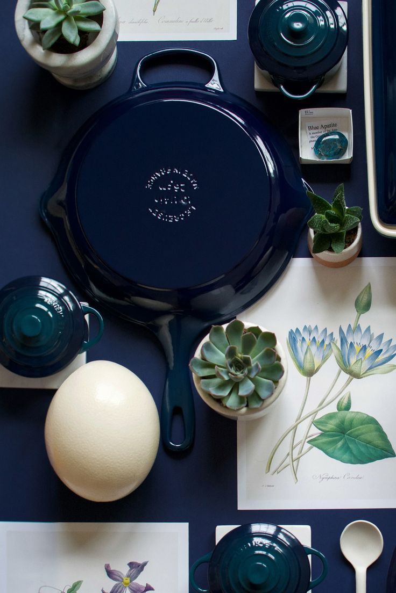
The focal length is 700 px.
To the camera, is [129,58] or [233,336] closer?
[233,336]

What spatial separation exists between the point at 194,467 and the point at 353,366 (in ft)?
0.92

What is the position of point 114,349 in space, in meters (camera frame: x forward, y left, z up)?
(1.06, 0.13, -0.08)

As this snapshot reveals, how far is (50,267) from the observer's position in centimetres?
109

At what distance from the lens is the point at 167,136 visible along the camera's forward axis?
1.06 meters

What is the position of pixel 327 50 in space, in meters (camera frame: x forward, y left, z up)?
(1.01, -0.19, 0.36)

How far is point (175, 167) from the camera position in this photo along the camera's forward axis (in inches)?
41.6

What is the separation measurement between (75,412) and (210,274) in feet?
0.92

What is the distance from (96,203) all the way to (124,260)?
0.32 feet

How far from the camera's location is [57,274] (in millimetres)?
1085

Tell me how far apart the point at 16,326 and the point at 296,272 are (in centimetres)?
42

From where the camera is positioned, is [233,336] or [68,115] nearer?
[233,336]

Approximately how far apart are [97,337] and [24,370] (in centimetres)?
11

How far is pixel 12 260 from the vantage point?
3.58ft

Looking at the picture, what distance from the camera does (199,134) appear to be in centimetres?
106

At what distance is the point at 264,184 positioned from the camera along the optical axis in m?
1.05

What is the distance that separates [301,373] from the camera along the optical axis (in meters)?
1.05

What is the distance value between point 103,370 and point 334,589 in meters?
0.46

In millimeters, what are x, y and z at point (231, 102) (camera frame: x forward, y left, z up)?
(1077, -51, 300)

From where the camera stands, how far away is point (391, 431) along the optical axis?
103 centimetres
